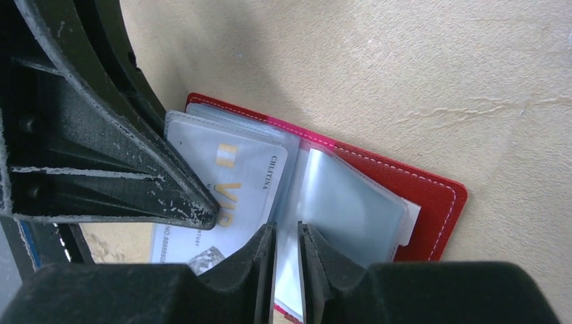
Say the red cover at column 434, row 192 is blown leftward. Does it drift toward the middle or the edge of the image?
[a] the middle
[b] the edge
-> [a]
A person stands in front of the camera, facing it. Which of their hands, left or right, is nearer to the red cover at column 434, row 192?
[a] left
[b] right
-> [a]
